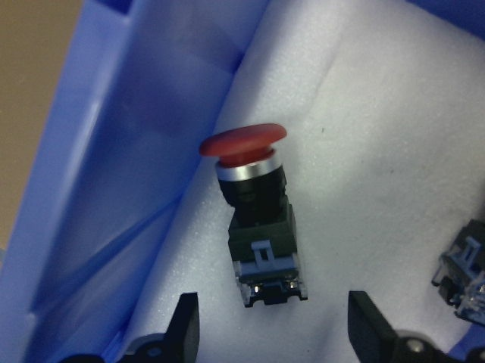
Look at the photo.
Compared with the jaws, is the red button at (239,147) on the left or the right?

left

